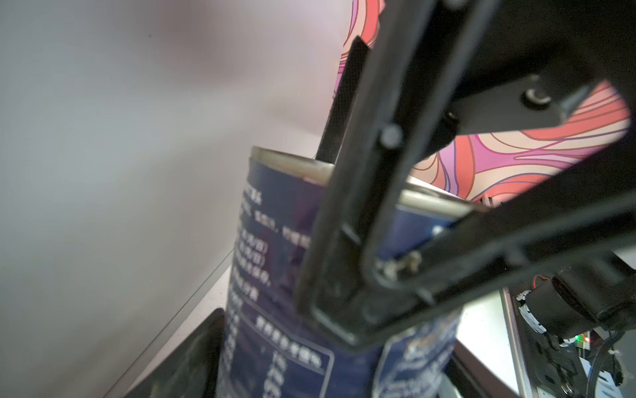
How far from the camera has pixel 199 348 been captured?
0.076 metres

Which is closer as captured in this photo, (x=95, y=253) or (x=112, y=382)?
(x=95, y=253)

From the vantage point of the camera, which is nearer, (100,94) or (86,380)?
(100,94)

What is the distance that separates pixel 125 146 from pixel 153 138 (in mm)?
17

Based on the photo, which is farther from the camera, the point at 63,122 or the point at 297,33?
the point at 297,33

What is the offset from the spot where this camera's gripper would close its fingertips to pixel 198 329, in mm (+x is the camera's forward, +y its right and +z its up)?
(-10, -45, 4)

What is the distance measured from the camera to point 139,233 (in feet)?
0.516

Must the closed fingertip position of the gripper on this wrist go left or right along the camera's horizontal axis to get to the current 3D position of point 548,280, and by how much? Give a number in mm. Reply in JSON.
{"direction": "right", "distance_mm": 308}

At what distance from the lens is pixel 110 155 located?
0.122 m

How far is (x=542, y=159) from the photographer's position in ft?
1.605

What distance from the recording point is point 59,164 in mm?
103

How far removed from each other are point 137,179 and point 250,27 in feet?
0.455

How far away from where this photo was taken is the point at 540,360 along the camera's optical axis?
0.944 ft

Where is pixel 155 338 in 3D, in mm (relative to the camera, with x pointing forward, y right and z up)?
(216, -161, -130)

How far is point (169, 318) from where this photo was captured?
0.225m

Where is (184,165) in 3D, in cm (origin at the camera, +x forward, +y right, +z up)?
(17.2, -10.5, 2.2)

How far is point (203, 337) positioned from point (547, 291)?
0.412 meters

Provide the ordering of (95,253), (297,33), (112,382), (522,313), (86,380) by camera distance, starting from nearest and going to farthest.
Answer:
(95,253), (86,380), (112,382), (297,33), (522,313)

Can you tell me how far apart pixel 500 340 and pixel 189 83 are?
0.449m

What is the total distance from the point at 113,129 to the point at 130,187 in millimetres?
36

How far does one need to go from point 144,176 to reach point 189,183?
0.039 meters

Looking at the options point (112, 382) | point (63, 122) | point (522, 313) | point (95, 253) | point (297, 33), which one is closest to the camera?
point (63, 122)

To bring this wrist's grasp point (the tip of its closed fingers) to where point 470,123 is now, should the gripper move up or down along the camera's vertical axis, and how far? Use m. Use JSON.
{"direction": "up", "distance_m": 0.079}

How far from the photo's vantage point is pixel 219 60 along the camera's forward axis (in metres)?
0.166

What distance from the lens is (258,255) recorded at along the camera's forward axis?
52 mm

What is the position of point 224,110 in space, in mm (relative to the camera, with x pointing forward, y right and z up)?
(190, -82, 68)

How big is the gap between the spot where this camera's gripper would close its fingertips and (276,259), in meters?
0.059
